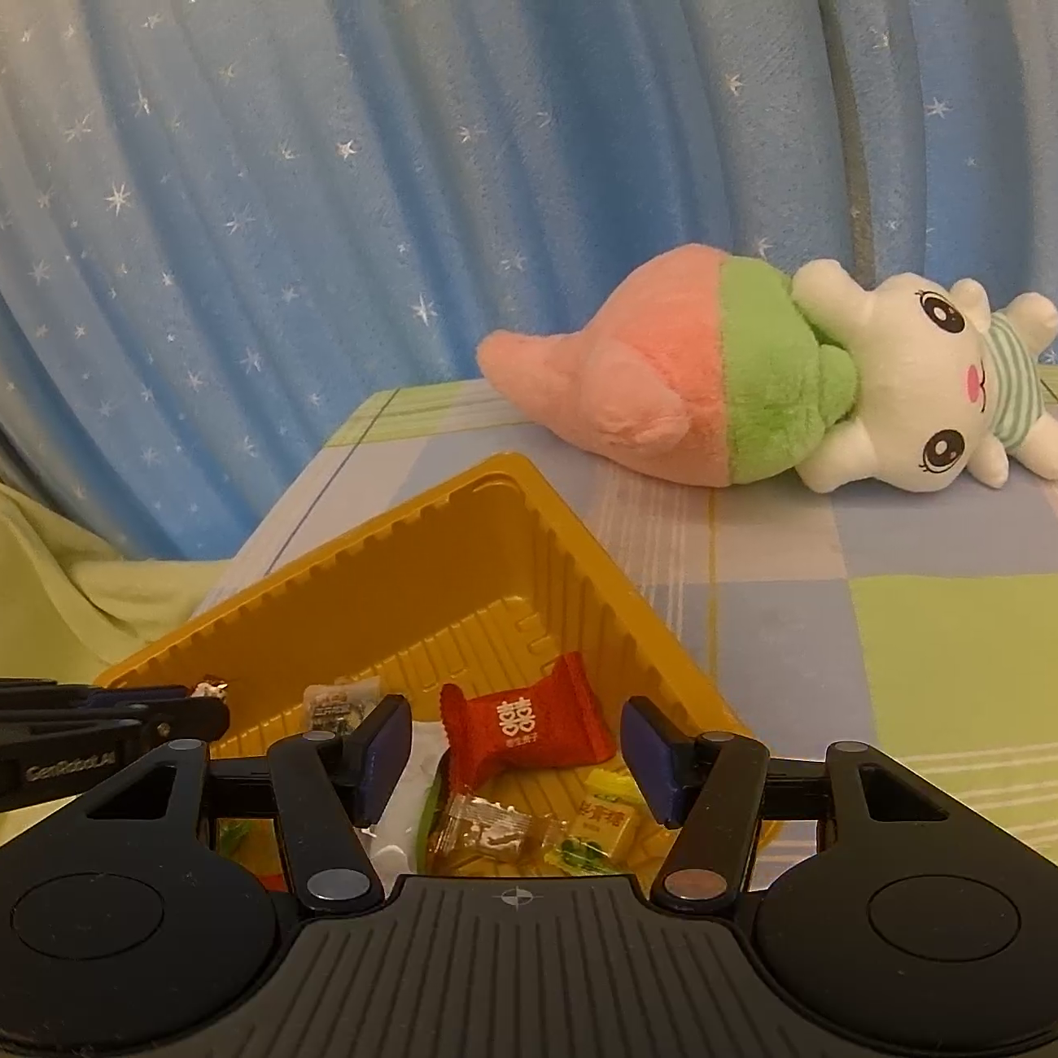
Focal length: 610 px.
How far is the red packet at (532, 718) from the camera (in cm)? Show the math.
Real span: about 6.4 cm
Endpoints: (448, 737), (598, 705)
Apparent span = sqrt((598 - 448)^2 + (737 - 705)^2) = 153 px
Depth = focal length * real span / apparent span = 610 * 6.4 / 153 = 25.5 cm
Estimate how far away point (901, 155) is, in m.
0.33
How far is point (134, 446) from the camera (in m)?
0.84
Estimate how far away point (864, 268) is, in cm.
39.9
